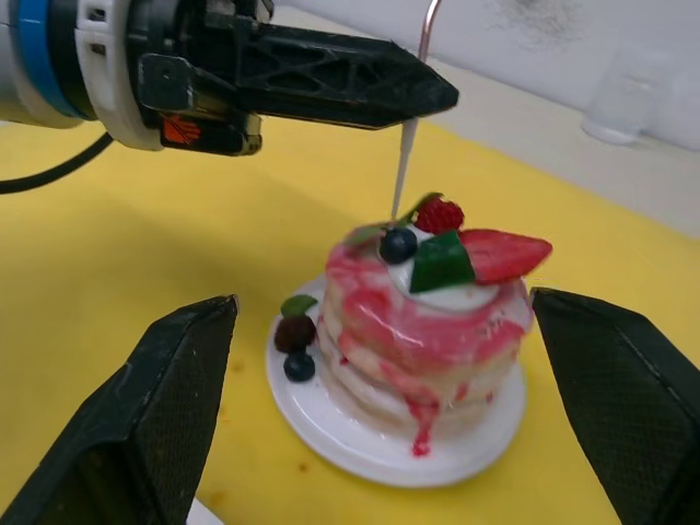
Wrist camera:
- How broad is the cake (m)? Roughly is fine.
= 0.08
- Please report the distance between the lens and the cake. (Unit: m) Roughly is fine.
= 0.15
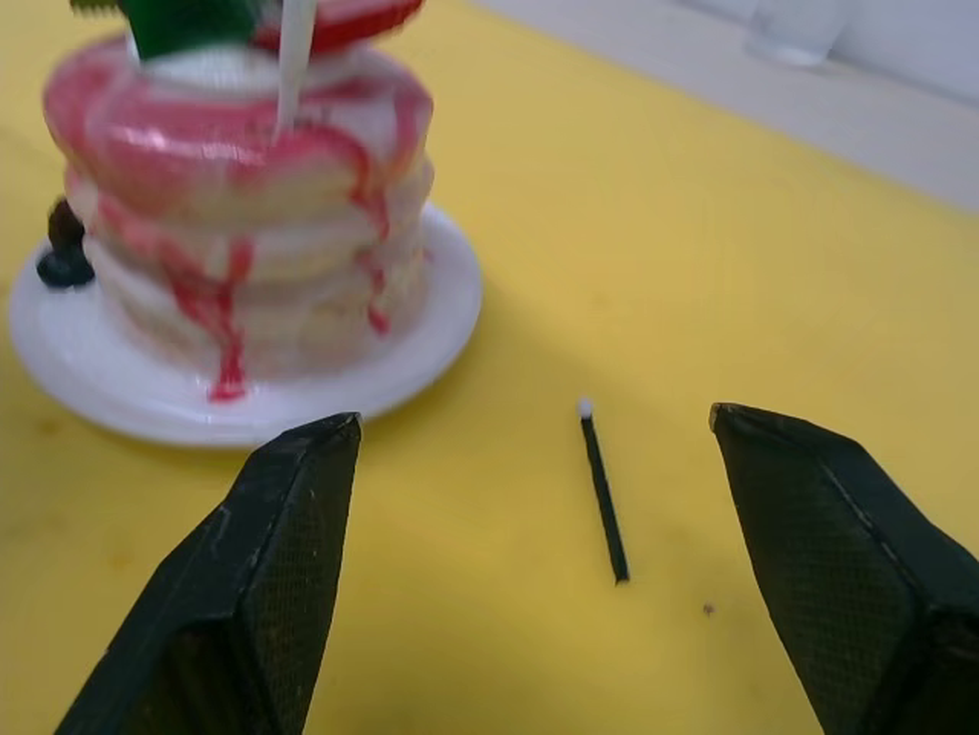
- Please report the distance between the lens and the cake. (Unit: m) Roughly is fine.
= 0.13
